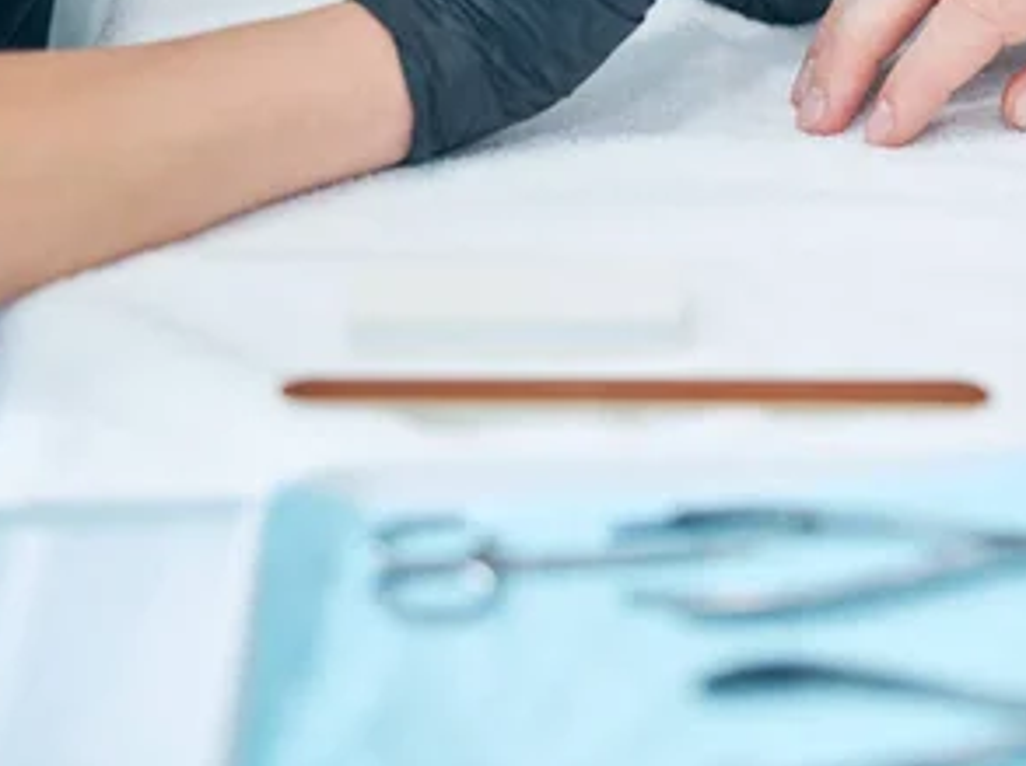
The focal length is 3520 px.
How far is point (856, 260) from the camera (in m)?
0.875
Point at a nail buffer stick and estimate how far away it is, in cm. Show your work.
Position in the image: (649, 393)
Opposite edges: (285, 386), (985, 393)
Apparent span = √((985 - 285)² + (393 - 386)²) = 700 px
Real span ≈ 16.1 cm
Distance = focal length · real span / apparent span = 3520 · 16.1 / 700 = 81.0 cm
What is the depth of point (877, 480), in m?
0.760
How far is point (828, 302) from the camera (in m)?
0.852
